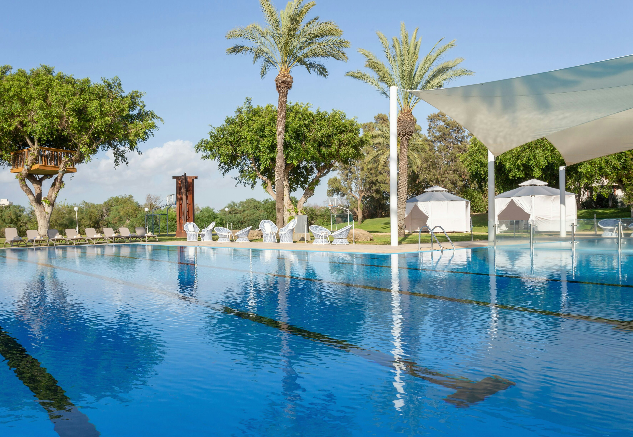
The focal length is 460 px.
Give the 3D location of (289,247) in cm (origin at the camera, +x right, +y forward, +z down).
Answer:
(-105, 1775, 113)

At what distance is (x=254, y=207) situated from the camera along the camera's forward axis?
54031mm

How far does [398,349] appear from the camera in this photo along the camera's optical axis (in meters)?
4.21

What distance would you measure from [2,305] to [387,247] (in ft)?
38.8

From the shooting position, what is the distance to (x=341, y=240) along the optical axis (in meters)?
19.0

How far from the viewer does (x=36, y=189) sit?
1003 inches

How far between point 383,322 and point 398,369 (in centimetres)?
165

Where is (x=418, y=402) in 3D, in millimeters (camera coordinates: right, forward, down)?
(674, 3000, 1212)

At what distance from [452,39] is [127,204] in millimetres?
44931

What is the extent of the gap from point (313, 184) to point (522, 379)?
92.5 ft

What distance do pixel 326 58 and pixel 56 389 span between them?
21.3 m

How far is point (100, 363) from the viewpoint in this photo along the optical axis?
396 cm

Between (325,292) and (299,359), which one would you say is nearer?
(299,359)

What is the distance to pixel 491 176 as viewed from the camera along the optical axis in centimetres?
1878

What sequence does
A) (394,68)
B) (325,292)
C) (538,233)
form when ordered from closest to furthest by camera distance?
(325,292)
(538,233)
(394,68)

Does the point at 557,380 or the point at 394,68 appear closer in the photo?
the point at 557,380

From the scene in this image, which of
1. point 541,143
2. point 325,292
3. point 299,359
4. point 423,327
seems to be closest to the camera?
point 299,359

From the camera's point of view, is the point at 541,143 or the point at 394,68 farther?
the point at 541,143

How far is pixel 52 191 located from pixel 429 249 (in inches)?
830

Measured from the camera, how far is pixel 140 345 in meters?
4.52

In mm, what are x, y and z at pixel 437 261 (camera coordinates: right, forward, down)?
(3213, 12117, 1137)

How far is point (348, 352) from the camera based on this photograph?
4152 millimetres

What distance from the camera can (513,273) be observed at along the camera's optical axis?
9461 millimetres
